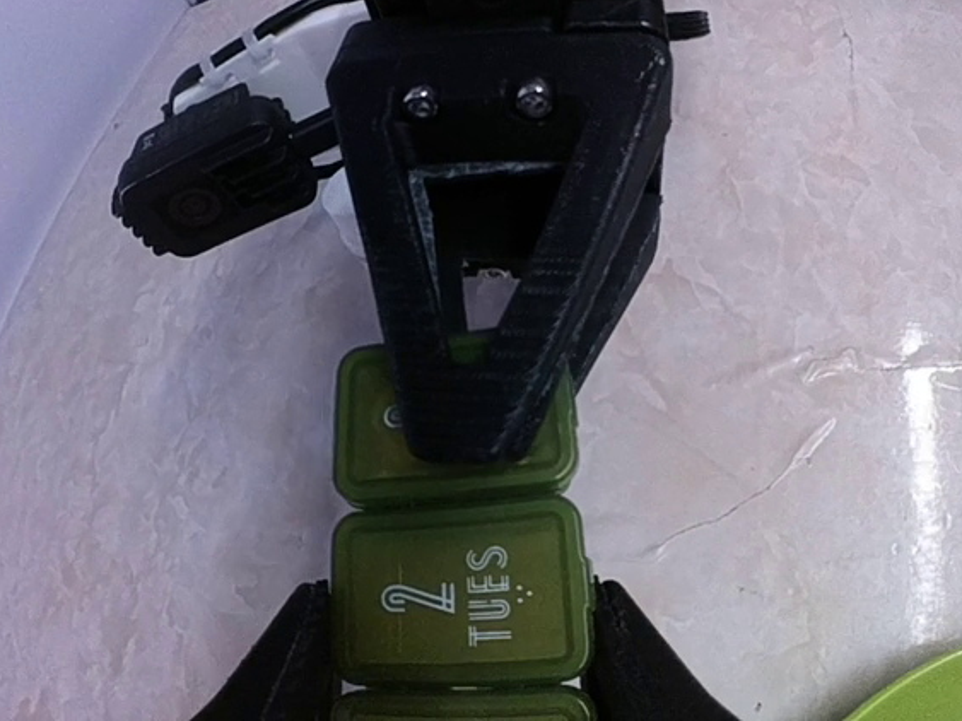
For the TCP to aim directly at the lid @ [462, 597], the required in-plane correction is 0 mm right and 13 mm up.
